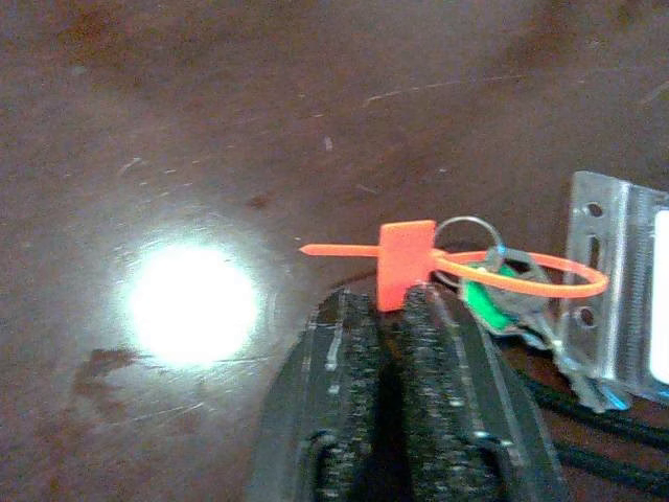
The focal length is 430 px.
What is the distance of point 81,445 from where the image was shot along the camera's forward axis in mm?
99

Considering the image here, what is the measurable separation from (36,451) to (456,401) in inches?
3.75

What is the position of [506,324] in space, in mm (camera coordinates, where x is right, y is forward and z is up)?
(44, 114, -19)

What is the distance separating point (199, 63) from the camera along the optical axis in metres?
0.145

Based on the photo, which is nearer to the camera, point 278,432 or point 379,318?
point 278,432

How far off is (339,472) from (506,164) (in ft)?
0.343

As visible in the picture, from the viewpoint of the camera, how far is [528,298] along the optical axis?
11.7cm

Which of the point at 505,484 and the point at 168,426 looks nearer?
the point at 505,484

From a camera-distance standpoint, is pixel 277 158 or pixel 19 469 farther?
pixel 277 158

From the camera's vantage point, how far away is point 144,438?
0.324ft

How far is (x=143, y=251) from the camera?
119 millimetres

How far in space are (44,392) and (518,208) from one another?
13.4 centimetres

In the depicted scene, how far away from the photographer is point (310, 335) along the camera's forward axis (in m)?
0.083

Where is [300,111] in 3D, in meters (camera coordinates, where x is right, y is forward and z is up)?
(-0.012, 0.140, 0.046)

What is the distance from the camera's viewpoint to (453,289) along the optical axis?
122 mm

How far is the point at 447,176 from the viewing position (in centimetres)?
13.0

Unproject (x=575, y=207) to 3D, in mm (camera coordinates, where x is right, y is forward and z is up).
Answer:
(70, 126, 13)

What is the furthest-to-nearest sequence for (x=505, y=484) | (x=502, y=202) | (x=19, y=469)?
(x=502, y=202) → (x=19, y=469) → (x=505, y=484)

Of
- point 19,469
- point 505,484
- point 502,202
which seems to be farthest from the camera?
point 502,202

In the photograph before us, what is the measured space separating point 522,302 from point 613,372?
0.087ft

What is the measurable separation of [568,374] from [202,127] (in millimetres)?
127

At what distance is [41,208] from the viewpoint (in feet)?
0.408

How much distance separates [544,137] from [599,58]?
43 mm
